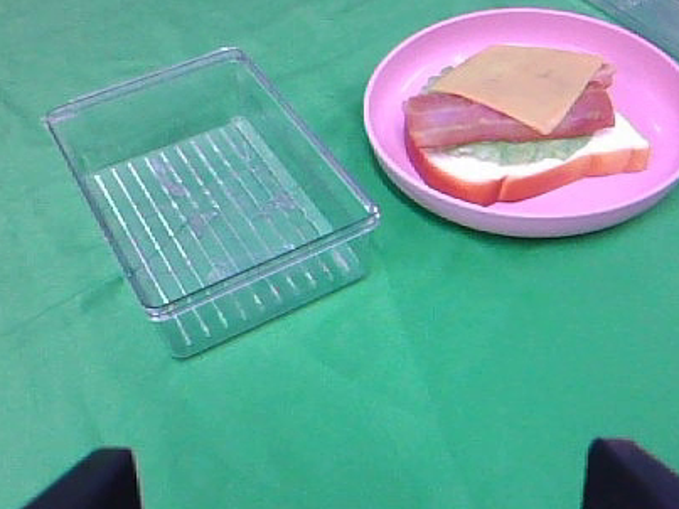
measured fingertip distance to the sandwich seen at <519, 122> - 42 centimetres.
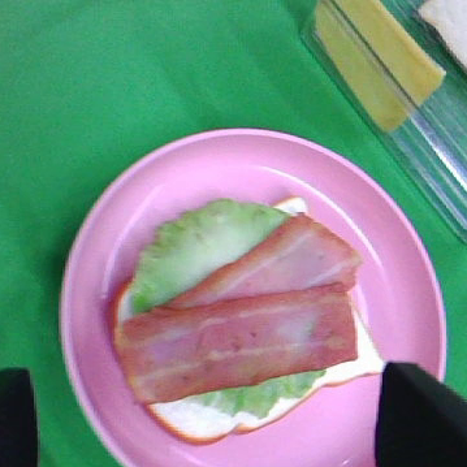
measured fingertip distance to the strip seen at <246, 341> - 21 centimetres.
